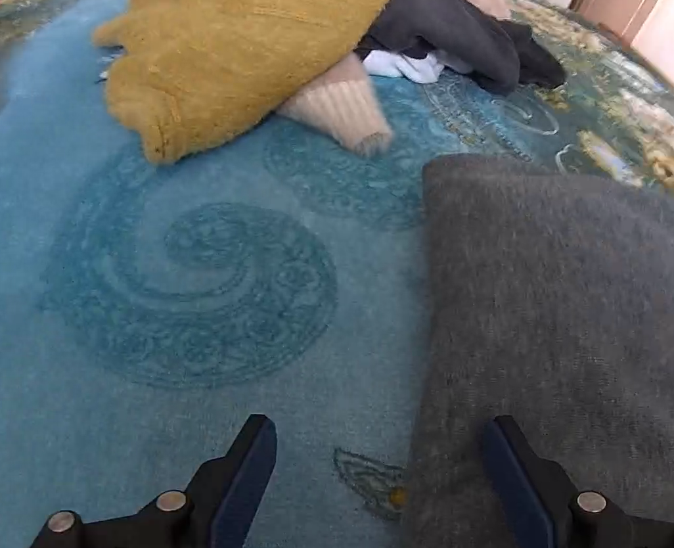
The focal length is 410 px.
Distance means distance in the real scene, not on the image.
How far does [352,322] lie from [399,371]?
28mm

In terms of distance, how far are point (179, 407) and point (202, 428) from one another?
0.038 feet

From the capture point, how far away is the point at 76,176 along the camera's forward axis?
0.623ft

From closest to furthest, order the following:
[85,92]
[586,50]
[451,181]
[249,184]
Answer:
[451,181] < [249,184] < [85,92] < [586,50]

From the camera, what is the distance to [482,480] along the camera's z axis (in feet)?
0.31

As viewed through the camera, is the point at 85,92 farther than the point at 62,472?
Yes

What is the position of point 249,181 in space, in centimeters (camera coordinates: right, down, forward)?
(-4.6, -4.9, 20.4)

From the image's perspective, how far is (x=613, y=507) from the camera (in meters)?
0.06

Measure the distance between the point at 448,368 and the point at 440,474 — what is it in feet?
0.11

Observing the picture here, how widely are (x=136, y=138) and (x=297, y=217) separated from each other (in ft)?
0.39

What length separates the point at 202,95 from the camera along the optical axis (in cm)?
20.2

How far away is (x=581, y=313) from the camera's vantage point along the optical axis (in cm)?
11.4

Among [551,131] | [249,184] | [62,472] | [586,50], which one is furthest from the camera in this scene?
[586,50]

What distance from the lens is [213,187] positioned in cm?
19.7

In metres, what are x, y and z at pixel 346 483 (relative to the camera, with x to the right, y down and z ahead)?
(0.002, 0.072, 0.125)

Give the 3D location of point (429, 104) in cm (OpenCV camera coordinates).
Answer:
(7.0, -13.6, 29.1)

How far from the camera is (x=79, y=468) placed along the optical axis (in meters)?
0.11

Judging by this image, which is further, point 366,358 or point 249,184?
point 249,184

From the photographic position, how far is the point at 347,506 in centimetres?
11.9

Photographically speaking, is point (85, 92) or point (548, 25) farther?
point (548, 25)

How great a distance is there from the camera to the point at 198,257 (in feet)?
0.56

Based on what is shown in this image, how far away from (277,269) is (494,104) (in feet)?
0.88

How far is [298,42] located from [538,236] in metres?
0.18
